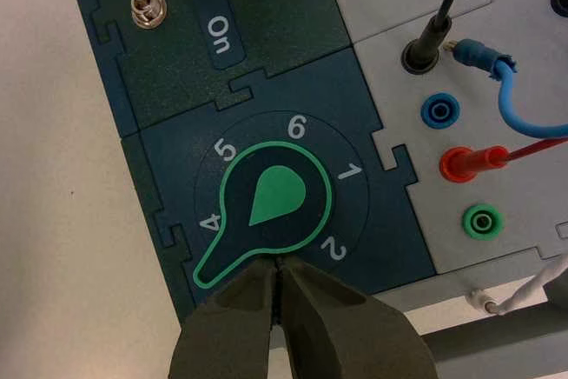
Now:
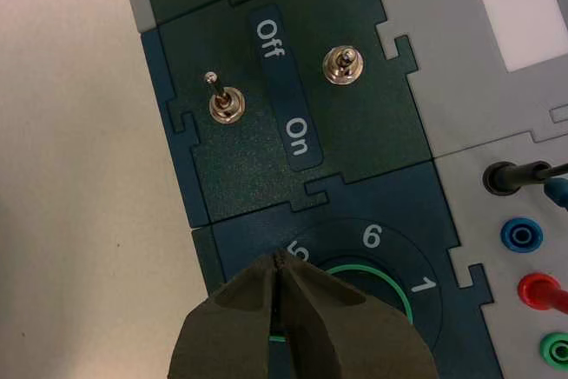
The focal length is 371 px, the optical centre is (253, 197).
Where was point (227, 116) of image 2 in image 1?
[149, 20]
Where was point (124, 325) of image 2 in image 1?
[82, 273]
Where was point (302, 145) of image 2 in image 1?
[224, 43]
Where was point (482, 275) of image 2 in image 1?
[405, 156]
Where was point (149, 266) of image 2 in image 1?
[104, 211]
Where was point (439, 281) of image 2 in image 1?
[364, 166]
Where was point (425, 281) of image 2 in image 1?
[350, 167]
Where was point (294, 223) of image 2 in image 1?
[220, 122]
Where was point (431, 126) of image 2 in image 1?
[348, 12]
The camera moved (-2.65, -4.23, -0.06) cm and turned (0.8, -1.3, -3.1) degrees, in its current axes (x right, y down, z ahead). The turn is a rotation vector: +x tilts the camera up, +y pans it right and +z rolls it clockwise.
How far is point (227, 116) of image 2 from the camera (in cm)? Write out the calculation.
Match in image 1: (149, 20)
Lens distortion: small
Without the rotation = (149, 20) rotated by (-0.8, 1.3, 3.1) degrees = (168, 22)
Shift in y = 22 - 116 = -94 px
Pixels from centre = 22 - 197 = -175 px
Depth = (focal length * move down - pixels from centre * move ahead) / shift = (371 * (-4.23) - (-175) * (-0.06)) / (-94) = (-1569.33 - 10.5) / (-94) = -1579.83 / (-94) = 16.8 cm
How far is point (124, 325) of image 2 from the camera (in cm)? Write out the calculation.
Match in image 1: (82, 273)
Lens distortion: small
Without the rotation = (82, 273) rotated by (-0.8, 1.3, 3.1) degrees = (88, 269)
Shift in y = 269 - 325 = -56 px
Pixels from centre = 269 - 197 = 72 px
Depth = (focal length * move down - pixels from centre * move ahead) / shift = (371 * (-4.23) - 72 * (-0.06)) / (-56) = (-1569.33 - (-4.32)) / (-56) = -1565.01 / (-56) = 27.9 cm
